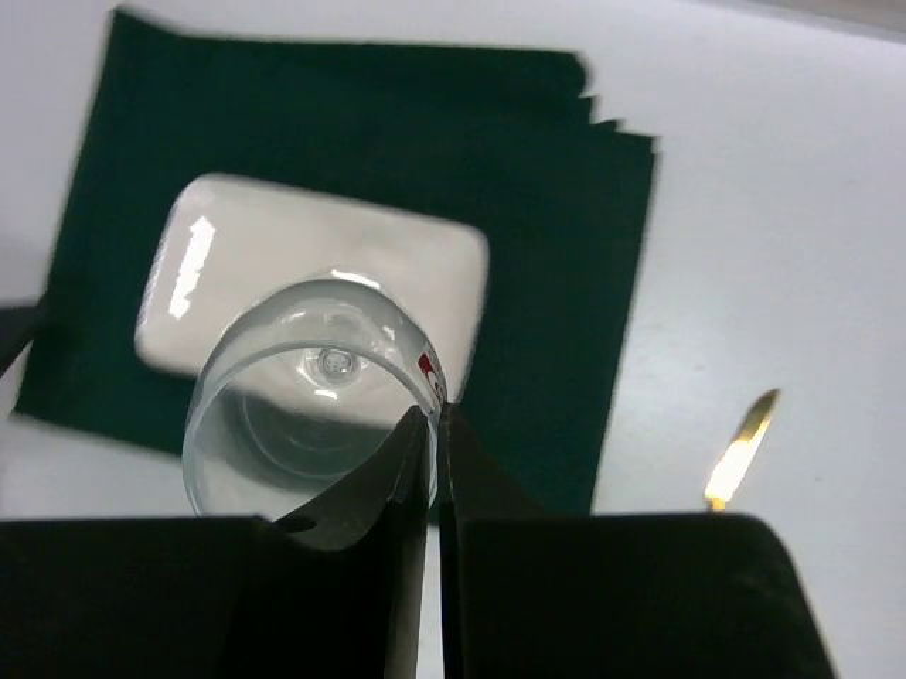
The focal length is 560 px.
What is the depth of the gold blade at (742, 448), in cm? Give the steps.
True size ≈ 10.7 cm
Edge pixels: (709, 504), (778, 390)
Size in the image = sqrt((778 - 709)^2 + (504 - 390)^2) = 133 px
Depth = focal length * true size / size in the image = 560 * 10.7 / 133 = 45.1 cm
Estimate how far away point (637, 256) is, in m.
0.457
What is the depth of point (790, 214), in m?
0.473
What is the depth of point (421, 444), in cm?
11.4
